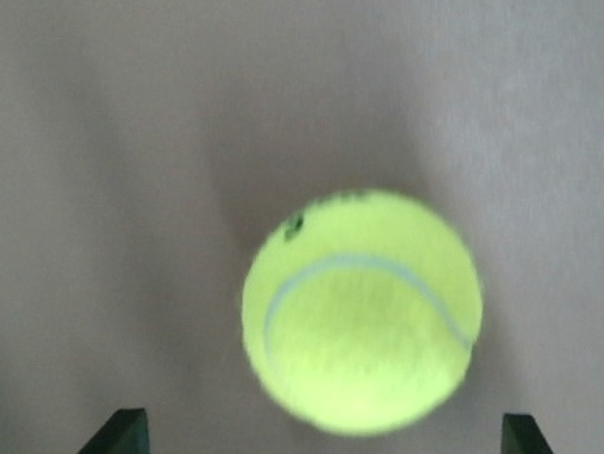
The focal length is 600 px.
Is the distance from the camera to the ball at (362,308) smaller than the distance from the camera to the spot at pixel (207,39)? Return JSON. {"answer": true}
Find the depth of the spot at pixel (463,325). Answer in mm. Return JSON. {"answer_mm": 157}
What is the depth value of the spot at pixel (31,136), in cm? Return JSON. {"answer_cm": 22.1}
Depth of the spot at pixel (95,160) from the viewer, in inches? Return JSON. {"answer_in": 8.6}
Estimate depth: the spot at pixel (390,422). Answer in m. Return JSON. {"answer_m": 0.159}
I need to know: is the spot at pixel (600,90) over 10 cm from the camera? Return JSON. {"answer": true}
